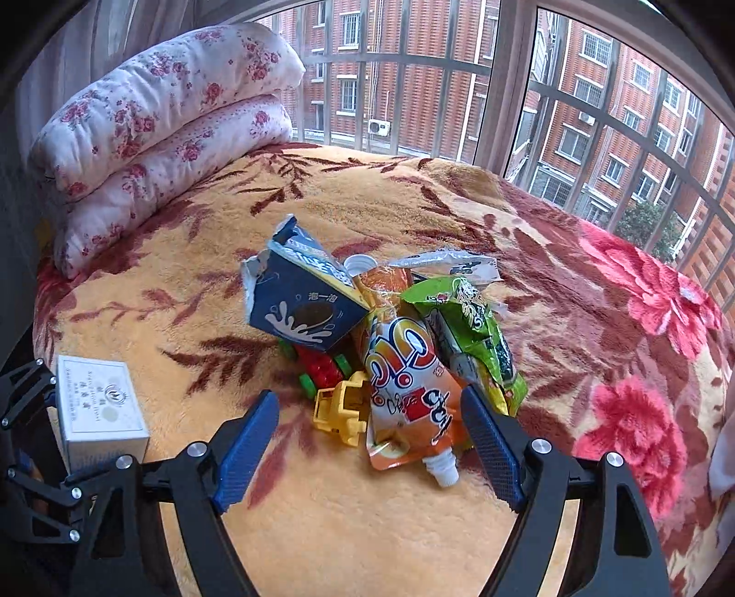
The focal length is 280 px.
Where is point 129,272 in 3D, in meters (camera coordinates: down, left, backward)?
(-0.064, 0.328, -0.278)

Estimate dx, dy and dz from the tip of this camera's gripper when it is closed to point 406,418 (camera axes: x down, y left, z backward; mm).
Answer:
(25, -22, -37)

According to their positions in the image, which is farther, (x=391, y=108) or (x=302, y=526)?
(x=391, y=108)

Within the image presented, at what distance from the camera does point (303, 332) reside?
0.179m

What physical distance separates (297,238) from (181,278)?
0.671 ft

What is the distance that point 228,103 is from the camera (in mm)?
374

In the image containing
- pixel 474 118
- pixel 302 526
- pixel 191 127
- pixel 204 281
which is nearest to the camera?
pixel 302 526

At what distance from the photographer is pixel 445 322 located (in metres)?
0.193

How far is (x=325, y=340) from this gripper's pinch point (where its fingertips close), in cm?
7.5

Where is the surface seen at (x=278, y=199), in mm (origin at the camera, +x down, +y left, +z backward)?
(-173, 132, -366)

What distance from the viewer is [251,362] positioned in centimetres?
21.9

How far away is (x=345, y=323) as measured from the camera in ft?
0.621

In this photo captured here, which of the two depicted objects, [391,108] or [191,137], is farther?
[391,108]

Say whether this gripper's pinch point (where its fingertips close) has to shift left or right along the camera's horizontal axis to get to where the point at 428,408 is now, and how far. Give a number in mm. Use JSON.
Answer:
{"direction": "right", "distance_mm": 35}

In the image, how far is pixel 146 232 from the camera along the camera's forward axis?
0.332 meters

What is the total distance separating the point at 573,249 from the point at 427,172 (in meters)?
0.269

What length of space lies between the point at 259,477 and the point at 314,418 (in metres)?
0.059

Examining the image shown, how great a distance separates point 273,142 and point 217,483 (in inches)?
25.51

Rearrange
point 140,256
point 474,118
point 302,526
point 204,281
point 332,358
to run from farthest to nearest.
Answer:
point 474,118, point 140,256, point 204,281, point 332,358, point 302,526

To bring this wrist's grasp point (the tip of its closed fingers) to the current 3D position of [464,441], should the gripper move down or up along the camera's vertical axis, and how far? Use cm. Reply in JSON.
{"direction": "down", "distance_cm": 4.8}

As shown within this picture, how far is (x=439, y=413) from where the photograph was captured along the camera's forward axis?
0.542ft

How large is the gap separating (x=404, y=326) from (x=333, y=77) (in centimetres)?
74.3

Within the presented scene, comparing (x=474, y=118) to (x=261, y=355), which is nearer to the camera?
(x=261, y=355)

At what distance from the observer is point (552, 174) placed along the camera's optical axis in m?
0.443

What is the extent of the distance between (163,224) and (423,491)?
1.592ft

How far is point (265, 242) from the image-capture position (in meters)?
0.299

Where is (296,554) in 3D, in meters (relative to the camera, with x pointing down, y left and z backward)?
(0.139, 0.044, -0.119)
